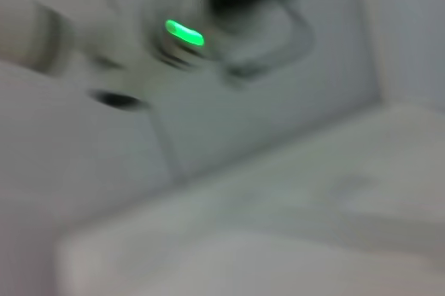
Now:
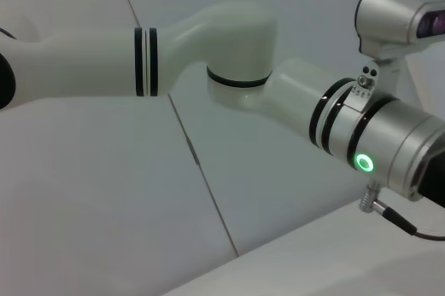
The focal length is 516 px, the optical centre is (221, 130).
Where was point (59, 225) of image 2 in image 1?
[11, 154]
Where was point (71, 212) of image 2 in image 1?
[24, 141]
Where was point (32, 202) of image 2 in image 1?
out of view
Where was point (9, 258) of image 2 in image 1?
out of view
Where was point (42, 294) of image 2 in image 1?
out of view
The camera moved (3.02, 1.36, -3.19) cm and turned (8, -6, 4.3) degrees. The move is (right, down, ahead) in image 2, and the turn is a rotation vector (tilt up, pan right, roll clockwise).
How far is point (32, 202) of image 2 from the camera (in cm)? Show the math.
Match in image 1: out of view, so can't triangulate
Depth by eye ≈ 74.1 cm
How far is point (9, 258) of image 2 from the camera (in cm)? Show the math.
Match in image 1: out of view, so can't triangulate
Depth by eye ≈ 74.4 cm
